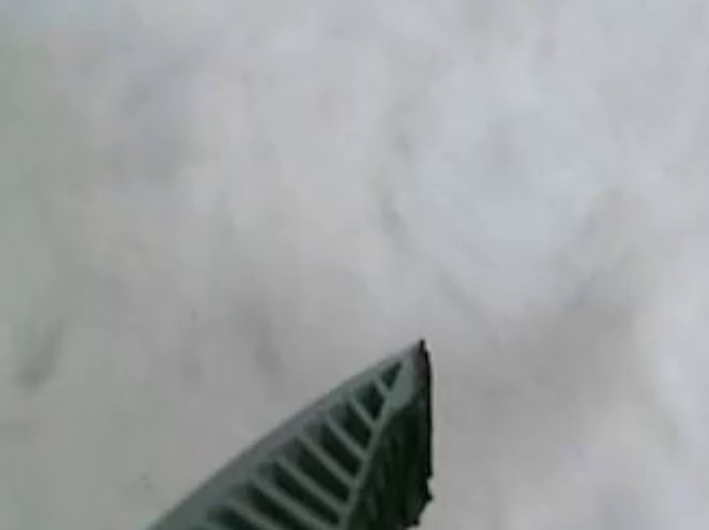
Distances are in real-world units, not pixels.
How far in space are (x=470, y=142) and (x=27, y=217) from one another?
2.74 inches

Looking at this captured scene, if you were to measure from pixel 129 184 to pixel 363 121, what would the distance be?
37mm

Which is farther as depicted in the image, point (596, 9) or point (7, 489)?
point (7, 489)

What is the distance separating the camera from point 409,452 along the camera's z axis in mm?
113

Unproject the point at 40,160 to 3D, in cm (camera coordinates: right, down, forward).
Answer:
(-4.8, -1.6, 15.8)

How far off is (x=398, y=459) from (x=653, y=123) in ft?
0.190

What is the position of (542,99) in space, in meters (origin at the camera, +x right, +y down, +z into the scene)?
(0.026, -0.023, 0.136)

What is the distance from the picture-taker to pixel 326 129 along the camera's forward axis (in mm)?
145

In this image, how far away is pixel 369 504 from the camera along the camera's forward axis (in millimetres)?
102

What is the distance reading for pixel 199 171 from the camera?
15.0cm

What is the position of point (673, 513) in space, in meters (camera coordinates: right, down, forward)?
(0.042, 0.033, 0.130)

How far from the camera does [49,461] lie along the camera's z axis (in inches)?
6.18

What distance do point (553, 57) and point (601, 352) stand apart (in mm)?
41

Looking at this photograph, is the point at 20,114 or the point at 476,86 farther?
the point at 20,114

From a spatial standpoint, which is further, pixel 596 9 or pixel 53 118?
pixel 53 118

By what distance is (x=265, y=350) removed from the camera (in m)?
0.147

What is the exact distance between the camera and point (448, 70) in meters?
0.140

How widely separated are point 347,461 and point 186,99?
0.069 metres

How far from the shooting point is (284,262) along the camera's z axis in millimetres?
147

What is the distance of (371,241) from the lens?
0.143 m

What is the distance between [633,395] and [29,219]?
94 mm
